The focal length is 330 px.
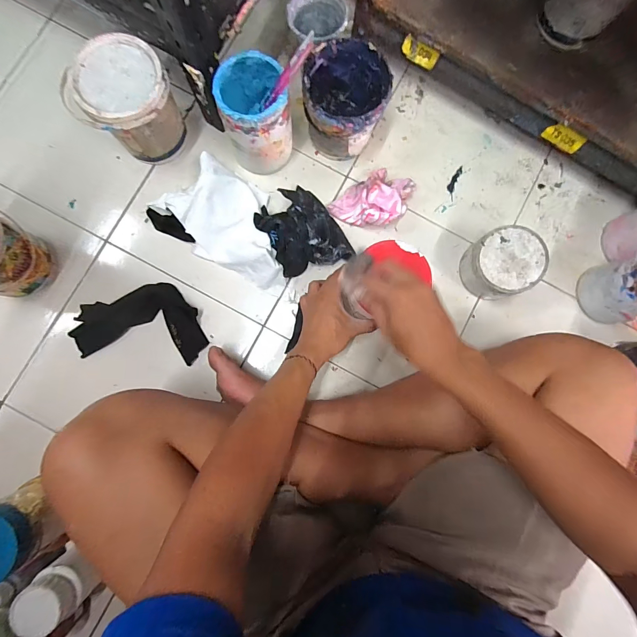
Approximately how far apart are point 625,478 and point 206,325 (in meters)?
0.537

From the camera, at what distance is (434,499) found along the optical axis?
41.0 centimetres

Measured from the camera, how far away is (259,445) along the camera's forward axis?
31.4 centimetres

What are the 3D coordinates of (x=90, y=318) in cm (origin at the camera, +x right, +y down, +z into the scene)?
(-37.4, 0.0, 54.6)

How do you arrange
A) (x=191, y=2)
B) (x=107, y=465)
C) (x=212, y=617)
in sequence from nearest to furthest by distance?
(x=212, y=617), (x=107, y=465), (x=191, y=2)

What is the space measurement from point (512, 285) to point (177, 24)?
0.551m

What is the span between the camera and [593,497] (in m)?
0.275

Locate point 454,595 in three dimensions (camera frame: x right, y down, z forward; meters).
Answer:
(0.138, 0.280, 0.337)

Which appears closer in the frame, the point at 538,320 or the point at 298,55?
the point at 298,55

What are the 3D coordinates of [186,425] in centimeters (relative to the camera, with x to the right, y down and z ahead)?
(-14.3, 11.6, 36.1)

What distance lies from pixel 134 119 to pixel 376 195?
364 mm

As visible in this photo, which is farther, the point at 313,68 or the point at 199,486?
the point at 313,68

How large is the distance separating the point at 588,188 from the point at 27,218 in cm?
98.3

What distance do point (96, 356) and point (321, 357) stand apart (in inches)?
15.20

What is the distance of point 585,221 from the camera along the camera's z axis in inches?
23.74

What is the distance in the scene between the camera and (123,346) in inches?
21.53

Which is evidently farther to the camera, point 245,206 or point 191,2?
point 245,206

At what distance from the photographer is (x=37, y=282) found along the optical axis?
1.744 feet

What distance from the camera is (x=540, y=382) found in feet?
1.334

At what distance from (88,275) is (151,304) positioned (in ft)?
0.489

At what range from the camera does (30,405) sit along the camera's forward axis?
542 mm

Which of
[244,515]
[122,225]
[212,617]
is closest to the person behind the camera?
[212,617]

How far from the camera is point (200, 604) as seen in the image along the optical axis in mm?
211
